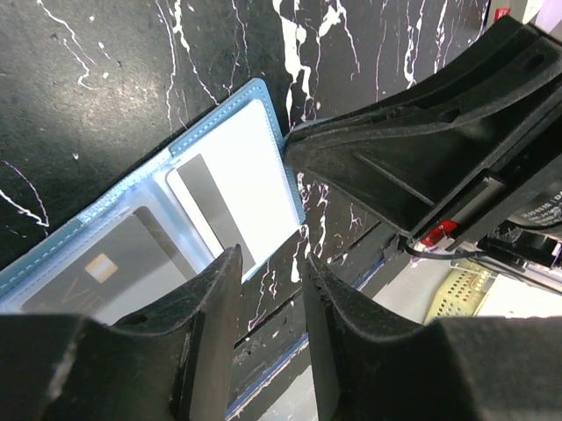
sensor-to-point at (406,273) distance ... 50.7 centimeters
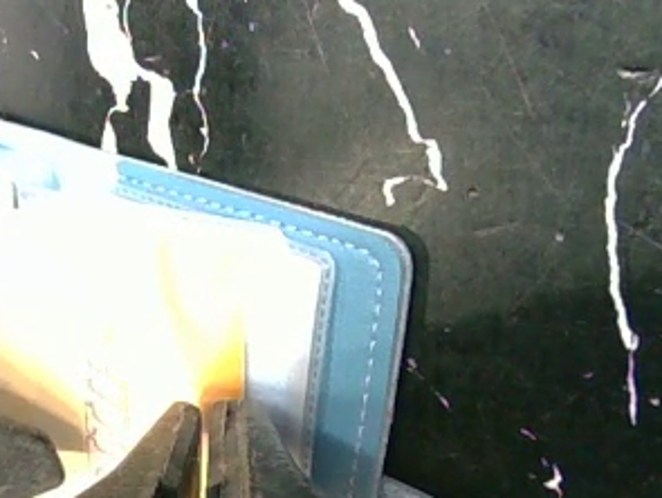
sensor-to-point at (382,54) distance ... 12.1 centimeters
